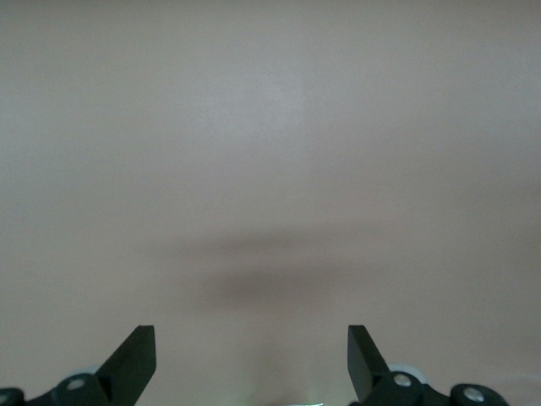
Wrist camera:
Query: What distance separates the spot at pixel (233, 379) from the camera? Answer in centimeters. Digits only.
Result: 69.0
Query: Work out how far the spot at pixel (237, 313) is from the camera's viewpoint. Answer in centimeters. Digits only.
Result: 66.8
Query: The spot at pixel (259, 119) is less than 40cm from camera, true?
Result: Nope.
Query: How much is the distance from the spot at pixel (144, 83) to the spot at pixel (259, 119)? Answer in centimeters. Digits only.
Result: 22.0
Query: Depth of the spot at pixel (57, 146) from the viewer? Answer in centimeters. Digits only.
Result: 60.9
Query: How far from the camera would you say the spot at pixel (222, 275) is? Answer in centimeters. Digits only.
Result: 65.5
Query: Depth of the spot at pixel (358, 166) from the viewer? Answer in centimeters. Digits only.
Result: 62.6
